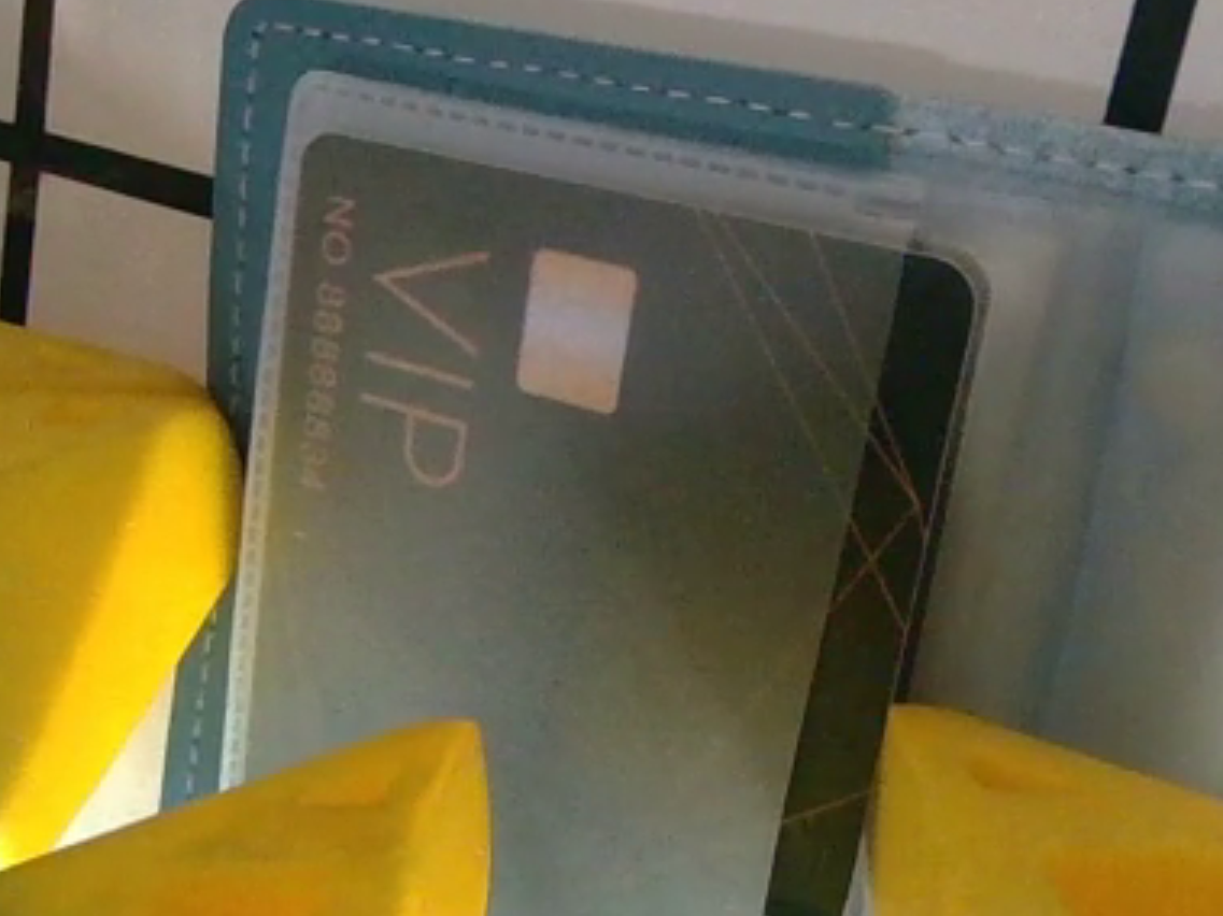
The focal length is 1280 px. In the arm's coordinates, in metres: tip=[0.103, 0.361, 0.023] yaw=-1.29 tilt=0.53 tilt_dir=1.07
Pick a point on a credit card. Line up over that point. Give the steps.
Credit card: at (566, 424)
Spot straight below the gripper: (694, 757)
Gap right in the picture ≈ -0.009 m
Gap up in the picture ≈ 0.026 m
Picture right, in the arm's axes = (cos(yaw), sin(yaw)) = (cos(-1.29), sin(-1.29)) = (0.277, -0.961)
Picture up, in the arm's axes = (-sin(yaw), cos(yaw)) = (0.961, 0.277)
Move = gap right × picture right + gap up × picture up = -0.009 × (0.277, -0.961) + 0.026 × (0.961, 0.277) = (0.022, 0.016) m
Target = tip + move = (0.103, 0.361) + (0.022, 0.016) = (0.125, 0.377) m
Length of the move = √(0.022² + 0.016²) = 0.027 m
Lined up to begin with (within 0.02 m)? 0.027 ≥ 0.02, so no
